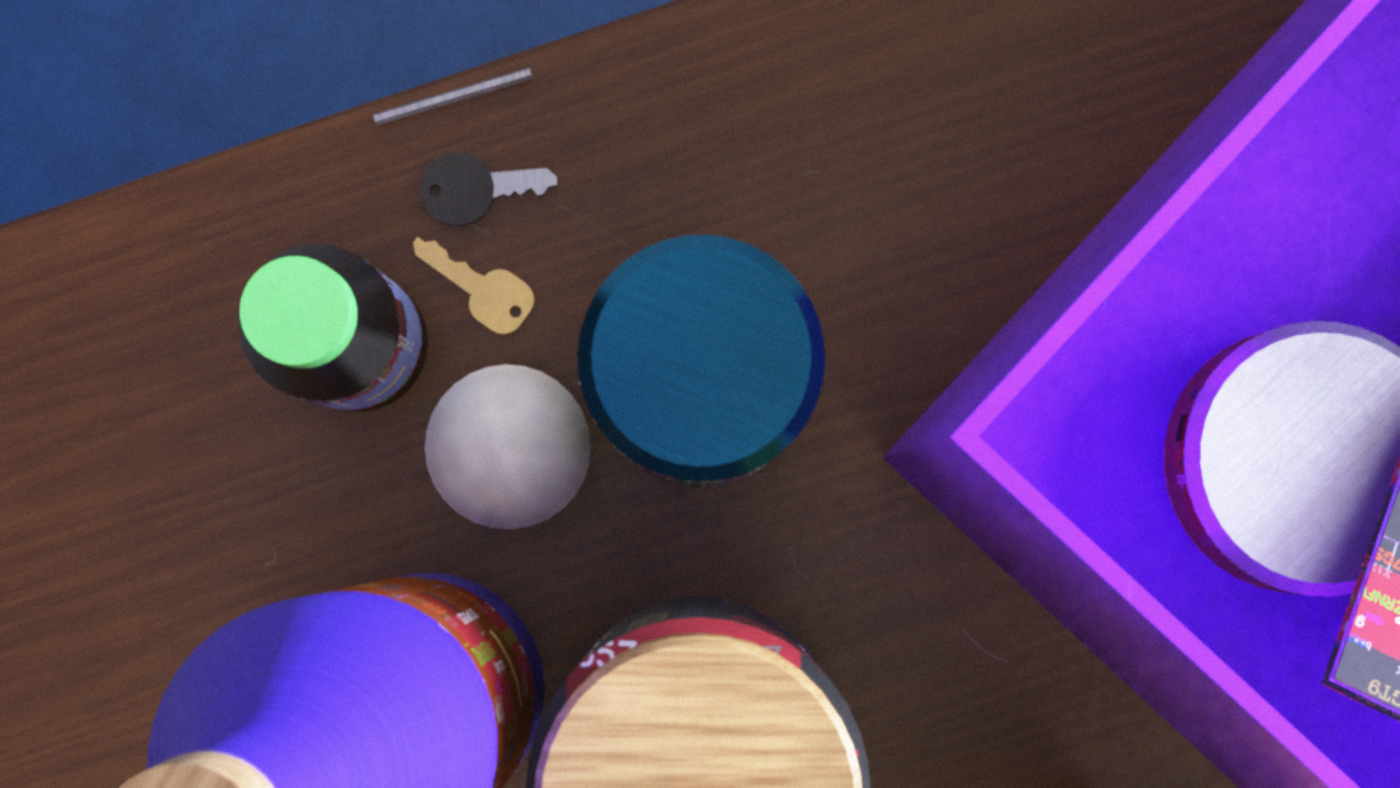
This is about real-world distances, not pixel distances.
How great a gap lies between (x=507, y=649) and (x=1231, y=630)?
0.238m

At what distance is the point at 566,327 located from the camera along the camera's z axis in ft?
2.076

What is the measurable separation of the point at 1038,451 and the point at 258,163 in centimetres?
27.2

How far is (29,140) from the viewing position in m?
1.466

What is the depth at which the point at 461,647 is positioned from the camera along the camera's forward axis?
47.6cm

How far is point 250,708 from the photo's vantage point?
39.4 cm

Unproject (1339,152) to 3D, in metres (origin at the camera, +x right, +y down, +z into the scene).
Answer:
(0.210, -0.079, 0.634)

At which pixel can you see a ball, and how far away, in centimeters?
[507, 447], 57.9 centimeters

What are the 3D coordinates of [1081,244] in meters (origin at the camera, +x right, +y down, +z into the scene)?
(0.124, -0.048, 0.626)

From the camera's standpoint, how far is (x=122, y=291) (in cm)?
63.3

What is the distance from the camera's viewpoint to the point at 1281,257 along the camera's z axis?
2.072 ft

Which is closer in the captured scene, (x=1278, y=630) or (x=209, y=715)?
(x=209, y=715)

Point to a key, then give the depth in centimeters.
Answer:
[482,289], 63.0 centimeters

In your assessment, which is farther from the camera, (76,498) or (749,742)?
(76,498)

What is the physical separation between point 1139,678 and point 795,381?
157 millimetres

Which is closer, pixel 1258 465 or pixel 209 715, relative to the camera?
pixel 209 715

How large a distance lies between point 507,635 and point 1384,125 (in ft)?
1.082

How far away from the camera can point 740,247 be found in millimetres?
514

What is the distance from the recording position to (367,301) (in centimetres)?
55.2
